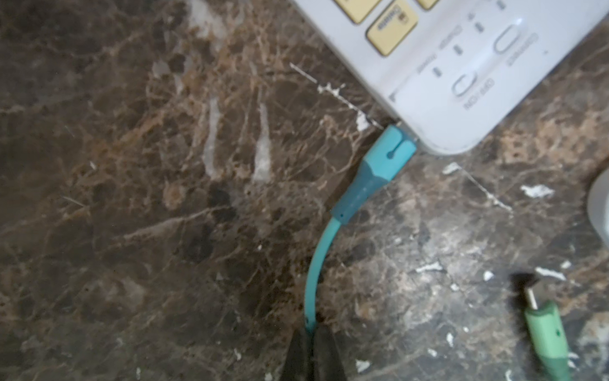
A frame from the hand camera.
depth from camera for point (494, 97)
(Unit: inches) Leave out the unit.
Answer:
3.2
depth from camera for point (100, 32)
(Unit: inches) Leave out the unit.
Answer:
3.5
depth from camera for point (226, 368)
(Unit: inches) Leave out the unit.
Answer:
4.0
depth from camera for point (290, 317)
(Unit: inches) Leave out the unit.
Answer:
3.9
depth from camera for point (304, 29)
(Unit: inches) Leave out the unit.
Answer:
3.4
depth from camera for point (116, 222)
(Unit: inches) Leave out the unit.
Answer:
3.8
